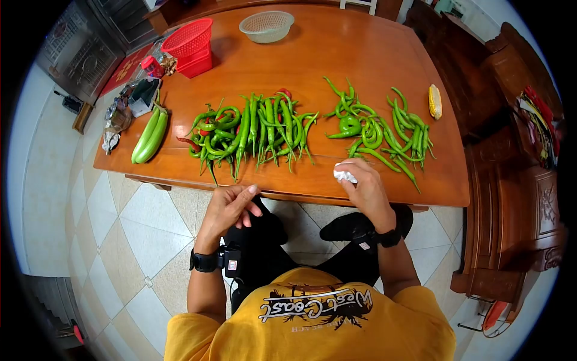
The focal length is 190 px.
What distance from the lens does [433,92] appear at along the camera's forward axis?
0.399 meters

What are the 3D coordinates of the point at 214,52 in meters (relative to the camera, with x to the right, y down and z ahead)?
(-0.273, -0.464, 0.511)

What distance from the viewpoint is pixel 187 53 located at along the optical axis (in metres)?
0.393

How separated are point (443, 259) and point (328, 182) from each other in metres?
1.194

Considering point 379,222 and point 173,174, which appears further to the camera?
point 173,174

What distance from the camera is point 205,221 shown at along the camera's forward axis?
0.271m

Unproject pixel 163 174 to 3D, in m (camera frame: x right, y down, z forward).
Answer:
(-0.330, -0.016, 0.400)

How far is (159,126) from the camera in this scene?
40.8 centimetres

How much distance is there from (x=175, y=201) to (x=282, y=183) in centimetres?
87.6

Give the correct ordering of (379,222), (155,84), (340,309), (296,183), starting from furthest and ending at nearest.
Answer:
(155,84)
(296,183)
(379,222)
(340,309)

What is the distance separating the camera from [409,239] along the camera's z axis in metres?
0.845

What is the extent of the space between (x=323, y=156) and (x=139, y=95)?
614 millimetres

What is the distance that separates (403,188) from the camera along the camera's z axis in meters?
0.372

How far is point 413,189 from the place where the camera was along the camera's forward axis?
366 millimetres

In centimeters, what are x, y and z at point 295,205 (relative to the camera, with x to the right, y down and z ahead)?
(2.4, 12.1, 91.0)

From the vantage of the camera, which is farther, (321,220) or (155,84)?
(321,220)

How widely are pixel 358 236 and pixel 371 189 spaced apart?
9.6 centimetres

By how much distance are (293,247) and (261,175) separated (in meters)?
0.590

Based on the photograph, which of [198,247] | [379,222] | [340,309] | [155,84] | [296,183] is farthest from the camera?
[155,84]

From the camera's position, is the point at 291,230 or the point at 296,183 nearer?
the point at 296,183

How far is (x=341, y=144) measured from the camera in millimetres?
396

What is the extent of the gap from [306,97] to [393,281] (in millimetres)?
471

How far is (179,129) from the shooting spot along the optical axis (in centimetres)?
42.8
